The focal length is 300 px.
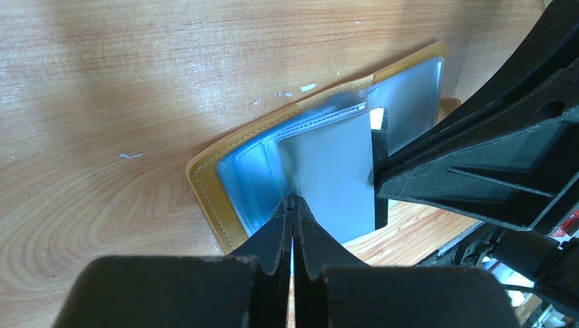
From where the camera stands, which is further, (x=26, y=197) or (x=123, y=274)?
(x=26, y=197)

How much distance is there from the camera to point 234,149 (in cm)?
12.5

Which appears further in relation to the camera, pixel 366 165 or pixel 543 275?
pixel 543 275

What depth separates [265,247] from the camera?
0.272 ft

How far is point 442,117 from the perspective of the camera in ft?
0.65

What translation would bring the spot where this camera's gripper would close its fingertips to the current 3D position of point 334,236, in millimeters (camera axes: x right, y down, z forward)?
(25, 24, 25)

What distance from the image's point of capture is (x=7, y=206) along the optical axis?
91mm

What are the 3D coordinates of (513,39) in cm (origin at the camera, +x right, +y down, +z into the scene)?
(16.6, -9.6, 22.2)

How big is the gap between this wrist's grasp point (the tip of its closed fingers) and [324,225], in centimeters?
3.0

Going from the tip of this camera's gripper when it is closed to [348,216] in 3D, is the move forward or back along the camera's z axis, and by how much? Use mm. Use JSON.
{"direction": "forward", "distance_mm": 20}

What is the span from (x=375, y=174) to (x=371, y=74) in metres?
0.05

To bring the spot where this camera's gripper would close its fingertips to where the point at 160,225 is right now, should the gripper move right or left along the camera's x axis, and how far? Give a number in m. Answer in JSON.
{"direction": "left", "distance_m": 0.055}

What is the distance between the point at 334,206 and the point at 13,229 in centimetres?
13.1

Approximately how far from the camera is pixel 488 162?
143 millimetres

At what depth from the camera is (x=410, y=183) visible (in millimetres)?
151

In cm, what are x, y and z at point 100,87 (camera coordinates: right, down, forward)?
(-6.1, -2.5, 9.1)

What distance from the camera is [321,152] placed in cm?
14.4

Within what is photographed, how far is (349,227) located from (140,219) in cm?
11.1

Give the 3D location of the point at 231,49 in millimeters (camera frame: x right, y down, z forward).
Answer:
(-23, -43, 109)

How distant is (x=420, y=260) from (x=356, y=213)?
195 millimetres

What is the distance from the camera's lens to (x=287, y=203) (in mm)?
131

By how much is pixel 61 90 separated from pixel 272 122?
74 mm

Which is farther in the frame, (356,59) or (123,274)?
(356,59)

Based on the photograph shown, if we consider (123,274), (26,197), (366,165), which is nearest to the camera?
(123,274)

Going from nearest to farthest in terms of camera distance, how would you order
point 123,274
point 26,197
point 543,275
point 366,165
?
point 123,274
point 26,197
point 366,165
point 543,275

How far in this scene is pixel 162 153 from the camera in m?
0.11

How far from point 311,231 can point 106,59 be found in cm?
8.3
